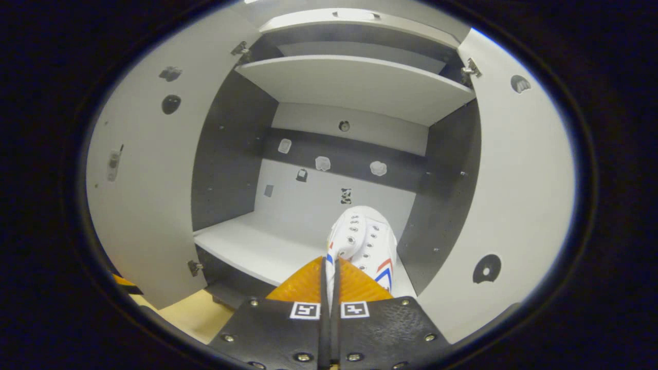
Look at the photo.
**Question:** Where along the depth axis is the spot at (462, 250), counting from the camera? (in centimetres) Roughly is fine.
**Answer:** 15 cm

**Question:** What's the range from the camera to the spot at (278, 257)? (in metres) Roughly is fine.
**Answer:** 0.31 m

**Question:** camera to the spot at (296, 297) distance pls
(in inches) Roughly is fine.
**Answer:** 3 in

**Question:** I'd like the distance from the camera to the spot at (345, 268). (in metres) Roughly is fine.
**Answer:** 0.11 m

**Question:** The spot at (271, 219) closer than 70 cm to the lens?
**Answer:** Yes

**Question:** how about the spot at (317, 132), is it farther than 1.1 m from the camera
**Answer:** No

